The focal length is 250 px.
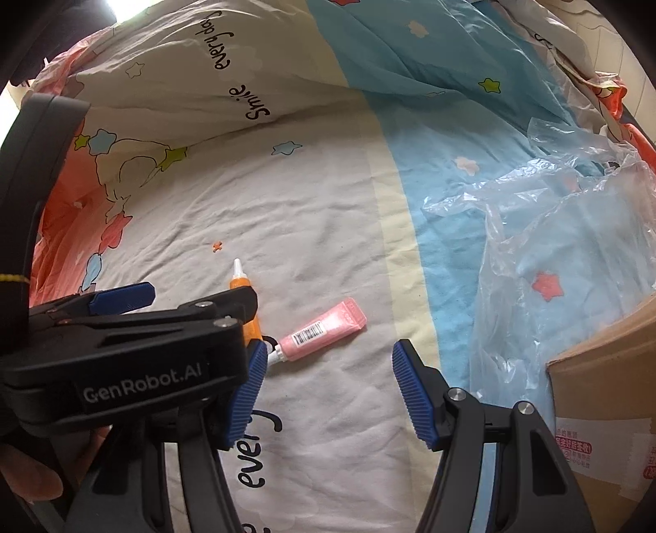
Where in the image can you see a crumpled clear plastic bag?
(553, 246)

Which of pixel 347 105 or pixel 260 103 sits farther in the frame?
pixel 347 105

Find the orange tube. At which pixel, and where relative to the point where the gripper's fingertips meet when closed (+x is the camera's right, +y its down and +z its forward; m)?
(253, 331), offset (-0.053, -0.001, 0.038)

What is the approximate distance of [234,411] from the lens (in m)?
0.071

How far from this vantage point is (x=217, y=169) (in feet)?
0.873

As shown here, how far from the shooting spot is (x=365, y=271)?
18.0 cm

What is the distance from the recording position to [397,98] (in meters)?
0.262

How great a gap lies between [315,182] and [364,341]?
0.152m

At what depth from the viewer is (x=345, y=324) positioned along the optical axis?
0.529 ft

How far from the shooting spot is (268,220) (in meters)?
0.215

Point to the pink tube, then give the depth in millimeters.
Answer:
[322,330], 160 millimeters

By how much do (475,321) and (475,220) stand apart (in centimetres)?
9.6

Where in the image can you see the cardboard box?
(607, 402)

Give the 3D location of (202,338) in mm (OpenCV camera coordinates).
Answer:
(-35, 16, 62)

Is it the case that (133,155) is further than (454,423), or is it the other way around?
(133,155)

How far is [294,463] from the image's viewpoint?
0.130 metres

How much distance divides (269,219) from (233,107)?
0.610 feet

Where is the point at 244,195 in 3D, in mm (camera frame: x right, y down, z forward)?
(-85, -85, 235)

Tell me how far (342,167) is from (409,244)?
0.107 meters

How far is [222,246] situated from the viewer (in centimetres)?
21.3
